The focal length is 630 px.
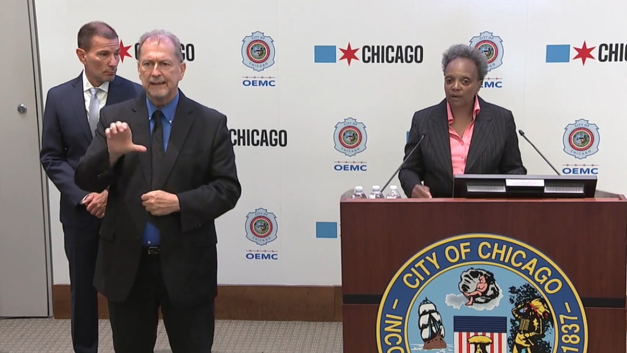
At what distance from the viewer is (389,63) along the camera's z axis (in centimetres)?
346

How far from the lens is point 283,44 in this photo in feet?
11.5

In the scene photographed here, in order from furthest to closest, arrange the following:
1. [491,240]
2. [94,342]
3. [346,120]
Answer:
[346,120], [94,342], [491,240]

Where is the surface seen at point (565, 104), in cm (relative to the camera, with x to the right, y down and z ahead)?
(136, -39, 339)

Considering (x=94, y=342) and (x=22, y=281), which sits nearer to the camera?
(x=94, y=342)

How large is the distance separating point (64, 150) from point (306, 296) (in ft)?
5.37

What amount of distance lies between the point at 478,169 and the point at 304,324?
1.68 metres

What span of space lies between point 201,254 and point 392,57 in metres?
1.77

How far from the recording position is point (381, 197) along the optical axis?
205 centimetres

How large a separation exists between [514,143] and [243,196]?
168 centimetres

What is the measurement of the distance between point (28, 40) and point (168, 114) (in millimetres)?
1915

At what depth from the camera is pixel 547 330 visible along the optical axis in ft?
6.15

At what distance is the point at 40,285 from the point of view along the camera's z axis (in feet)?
12.6

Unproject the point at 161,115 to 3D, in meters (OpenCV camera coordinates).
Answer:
(-0.53, -0.21, 2.18)

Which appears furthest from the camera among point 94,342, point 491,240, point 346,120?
point 346,120

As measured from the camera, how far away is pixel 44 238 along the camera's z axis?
3787mm

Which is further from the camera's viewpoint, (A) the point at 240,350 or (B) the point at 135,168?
(A) the point at 240,350

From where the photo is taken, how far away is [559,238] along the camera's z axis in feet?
6.13

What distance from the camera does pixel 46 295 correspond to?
12.6ft

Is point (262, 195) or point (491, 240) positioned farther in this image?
point (262, 195)

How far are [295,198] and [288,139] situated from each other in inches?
13.6

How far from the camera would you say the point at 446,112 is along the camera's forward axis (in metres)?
2.57

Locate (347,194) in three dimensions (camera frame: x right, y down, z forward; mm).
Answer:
(113, 61, 2098)
